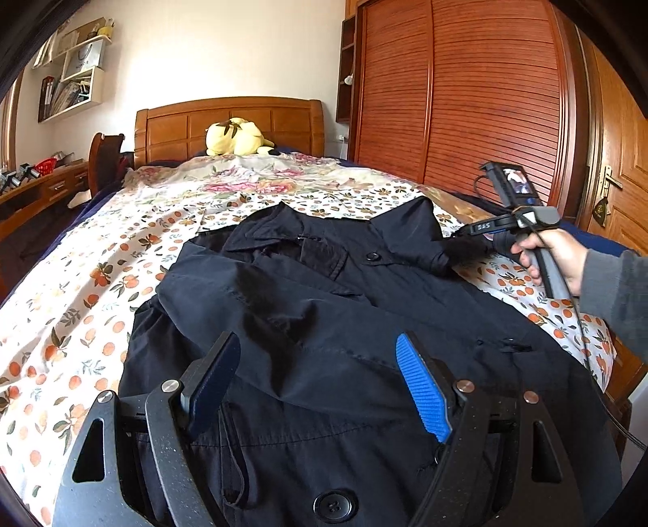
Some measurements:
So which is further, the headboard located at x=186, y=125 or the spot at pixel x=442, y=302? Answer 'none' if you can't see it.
headboard located at x=186, y=125

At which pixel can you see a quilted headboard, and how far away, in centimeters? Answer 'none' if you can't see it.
none

